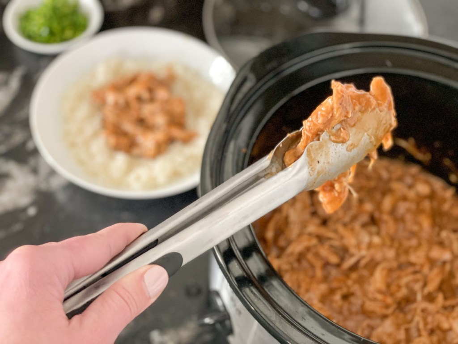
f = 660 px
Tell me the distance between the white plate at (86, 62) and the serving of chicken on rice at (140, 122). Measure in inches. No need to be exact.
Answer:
About 4 in.
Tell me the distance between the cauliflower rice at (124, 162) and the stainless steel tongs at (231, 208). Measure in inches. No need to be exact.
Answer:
About 12 in.
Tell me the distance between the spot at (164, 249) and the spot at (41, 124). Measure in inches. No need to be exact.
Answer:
About 13 in.
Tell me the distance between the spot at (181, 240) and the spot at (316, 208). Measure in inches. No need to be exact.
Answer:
About 7 in.
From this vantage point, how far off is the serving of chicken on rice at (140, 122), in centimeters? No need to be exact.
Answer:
About 74 cm.
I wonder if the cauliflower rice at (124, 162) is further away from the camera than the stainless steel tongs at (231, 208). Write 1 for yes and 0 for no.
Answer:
1
